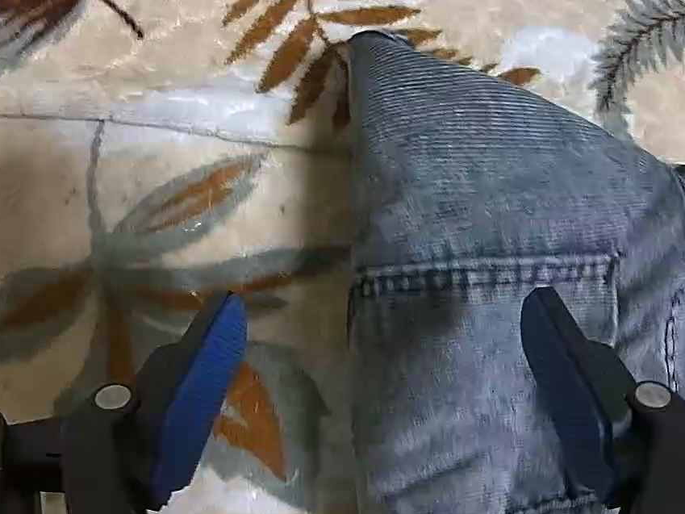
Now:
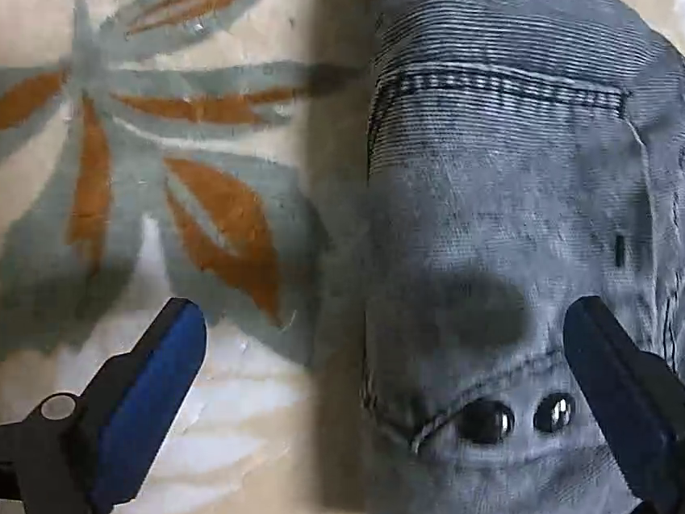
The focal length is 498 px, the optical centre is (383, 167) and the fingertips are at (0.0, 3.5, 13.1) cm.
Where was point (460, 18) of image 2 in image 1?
[415, 221]
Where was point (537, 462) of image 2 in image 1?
out of view
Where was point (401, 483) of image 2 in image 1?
out of view
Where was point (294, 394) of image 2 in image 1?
out of view
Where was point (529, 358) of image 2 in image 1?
out of view
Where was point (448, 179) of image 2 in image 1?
[402, 377]
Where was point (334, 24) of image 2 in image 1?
[323, 205]
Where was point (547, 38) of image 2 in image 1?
[516, 220]
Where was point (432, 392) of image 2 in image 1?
out of view
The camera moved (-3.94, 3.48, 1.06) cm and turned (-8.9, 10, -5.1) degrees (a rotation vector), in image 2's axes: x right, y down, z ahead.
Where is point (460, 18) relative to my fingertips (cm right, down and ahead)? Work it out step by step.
Same point in image 1: (415, 221)
Lens distortion: small
Corrected for the turn = (415, 221) rotated by (8.9, -10, 5.1) degrees = (326, 142)
Disparity in x = 326 − 460 = -134 px
Pixels from centre = 326 − 383 = -57 px
Depth = (focal length × move right − pixels from centre × move ahead) ÷ disparity = (498 × (-3.94) − (-57) × 1.06) ÷ (-134) = (-1962.12 − (-60.42)) ÷ (-134) = -1901.7 ÷ (-134) = 14.2 cm
Right of the camera ≈ 2.3 cm
Down from the camera ≈ -4.4 cm
Offset = (right, down, depth) − fingertips = (2.3, -4.4, 14.2) − (0.0, 3.5, 13.1) = (2.3, -7.9, 1.1) cm
Is that point where the fingertips would close? no
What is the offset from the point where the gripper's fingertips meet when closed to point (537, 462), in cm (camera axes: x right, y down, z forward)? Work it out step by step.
Same point in image 1: out of view, so can't triangulate
Depth ≈ 11.9 cm
Right of the camera ≈ 4.4 cm
Down from the camera ≈ 8.4 cm
Offset = (right, down, depth) − fingertips = (4.4, 8.4, 11.9) − (0.0, 3.5, 13.1) = (4.4, 4.9, -1.2) cm
Is that point where the fingertips would close? no
